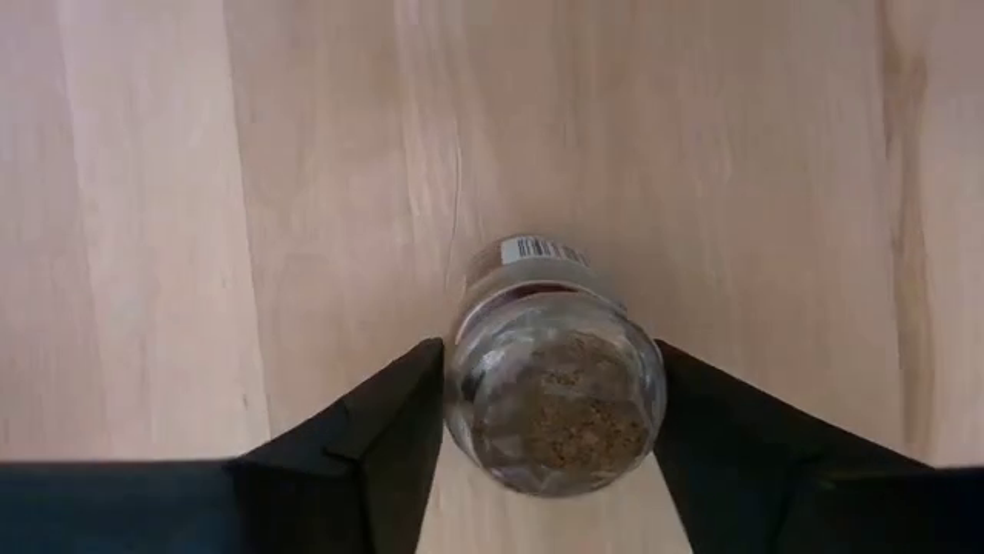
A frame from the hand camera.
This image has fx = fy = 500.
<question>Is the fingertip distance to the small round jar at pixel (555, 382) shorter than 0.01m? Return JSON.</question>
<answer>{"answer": false}</answer>
